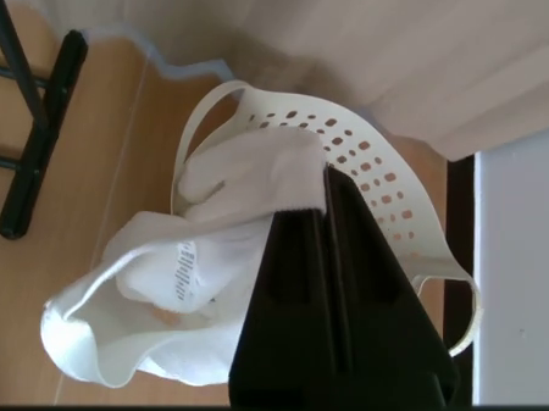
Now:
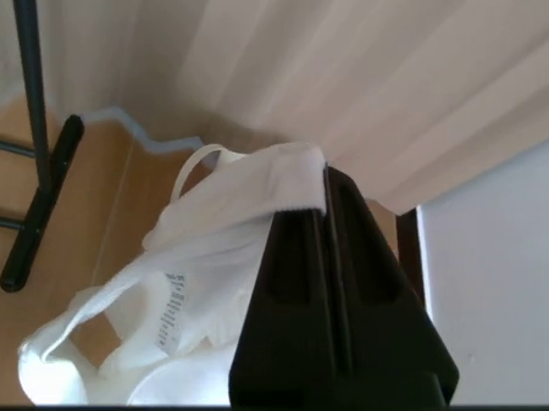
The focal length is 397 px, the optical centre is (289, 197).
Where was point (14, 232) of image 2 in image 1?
[10, 172]
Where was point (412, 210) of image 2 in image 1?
[469, 157]
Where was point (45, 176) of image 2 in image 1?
[38, 110]
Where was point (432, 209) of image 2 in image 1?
[493, 157]
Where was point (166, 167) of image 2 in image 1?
[186, 95]
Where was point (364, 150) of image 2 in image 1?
[422, 85]
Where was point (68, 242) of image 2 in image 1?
[73, 184]
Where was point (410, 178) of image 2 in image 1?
[473, 121]
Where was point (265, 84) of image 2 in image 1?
out of view
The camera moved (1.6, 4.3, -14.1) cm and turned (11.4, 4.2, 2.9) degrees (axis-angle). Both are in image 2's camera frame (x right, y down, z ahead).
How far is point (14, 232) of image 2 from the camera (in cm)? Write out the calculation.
Match in image 1: (10, 172)
Lens distortion: small
With the camera's turn undone = (10, 172) rotated by (-11.4, -4.2, -2.9) degrees = (-38, 268)
Shift in x = -38 - 14 = -52 px
Pixels from centre = -38 - 289 = -327 px
Depth = (focal length · move right - pixels from centre · move ahead) / shift = (397 · 1.6 - (-327) · (-14.1)) / (-52) = (635.2 - 4610.7) / (-52) = -3975.5 / (-52) = 76.5 cm
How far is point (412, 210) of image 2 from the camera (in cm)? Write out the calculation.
Match in image 1: (469, 157)
Lens distortion: small
With the camera's turn undone = (469, 157) rotated by (-11.4, -4.2, -2.9) degrees = (434, 228)
Shift in x = 434 - 412 = 22 px
Pixels from centre = 434 - 289 = 145 px
Depth = (focal length · move right - pixels from centre · move ahead) / shift = (397 · 1.6 - 145 · (-14.1)) / 22 = (635.2 - (-2044.5)) / 22 = 2679.7 / 22 = 121.8 cm
